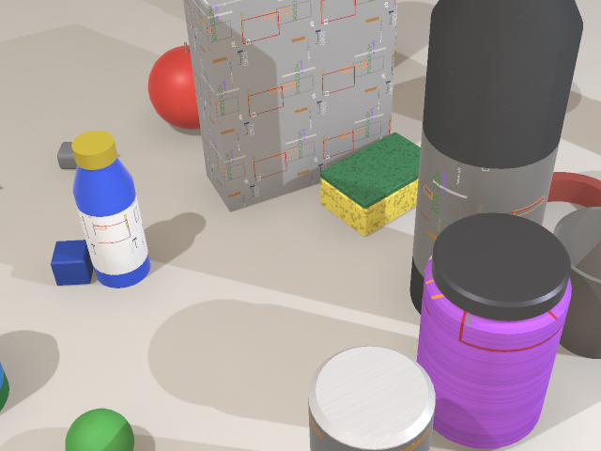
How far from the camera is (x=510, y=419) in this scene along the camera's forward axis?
52.5 centimetres

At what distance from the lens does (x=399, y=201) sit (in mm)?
710

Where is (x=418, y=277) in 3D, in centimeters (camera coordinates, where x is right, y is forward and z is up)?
(8.6, 62.2, -3.8)

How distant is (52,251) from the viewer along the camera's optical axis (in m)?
0.705

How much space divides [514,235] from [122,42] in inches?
23.84

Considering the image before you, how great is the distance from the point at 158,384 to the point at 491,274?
25.5 cm

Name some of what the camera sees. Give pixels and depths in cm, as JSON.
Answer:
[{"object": "sponge", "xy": [373, 183], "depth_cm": 70.0}, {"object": "block", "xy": [71, 263], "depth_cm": 65.7}]

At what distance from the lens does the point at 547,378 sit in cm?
52.1

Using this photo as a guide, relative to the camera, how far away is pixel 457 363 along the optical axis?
0.499m

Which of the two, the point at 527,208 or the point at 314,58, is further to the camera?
the point at 314,58

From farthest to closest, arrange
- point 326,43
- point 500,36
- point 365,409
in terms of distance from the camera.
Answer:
point 326,43 > point 500,36 > point 365,409

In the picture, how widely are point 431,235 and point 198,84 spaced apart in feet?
0.793

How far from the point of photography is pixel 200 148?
0.806 meters

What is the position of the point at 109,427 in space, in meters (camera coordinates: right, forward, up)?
(-0.118, 0.523, -0.125)

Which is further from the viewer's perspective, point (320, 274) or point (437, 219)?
point (320, 274)

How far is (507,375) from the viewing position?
0.494m

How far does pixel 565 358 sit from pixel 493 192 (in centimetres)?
15.2

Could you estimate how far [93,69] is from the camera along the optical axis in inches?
36.28
